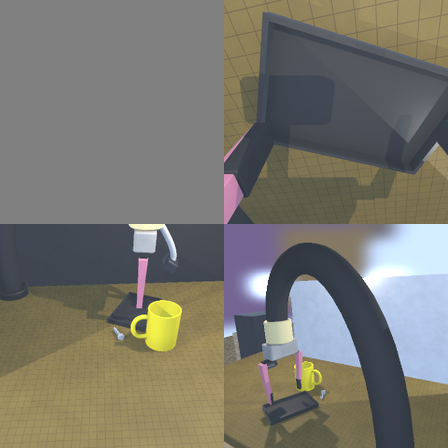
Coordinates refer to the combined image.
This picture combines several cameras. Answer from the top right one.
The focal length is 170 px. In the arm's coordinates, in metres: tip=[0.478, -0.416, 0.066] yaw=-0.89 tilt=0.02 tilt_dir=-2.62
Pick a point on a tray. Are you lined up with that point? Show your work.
Tray: pixel (354, 96)
Going straight down, the gripper lands at: (349, 100)
Offset right in the picture ≈ 0.003 m
Offset up in the picture ≈ 0.002 m
Picture right, in the arm's axes = (cos(yaw), sin(yaw)) = (cos(-0.89), sin(-0.89)) = (0.629, -0.777)
Picture up, in the arm's axes = (-sin(yaw), cos(yaw)) = (0.777, 0.629)
Move = offset right * picture right + offset up * picture up = 0.003 * (0.629, -0.777) + 0.002 * (0.777, 0.629) = (0.003, -0.001) m
Target = tip + move = (0.478, -0.416) + (0.003, -0.001) = (0.481, -0.417) m
Length of the move = sqrt(0.003^2 + (-0.001)^2) = 0.003 m
Lined up (within 0.02 m)? 0.003 < 0.02, so yes
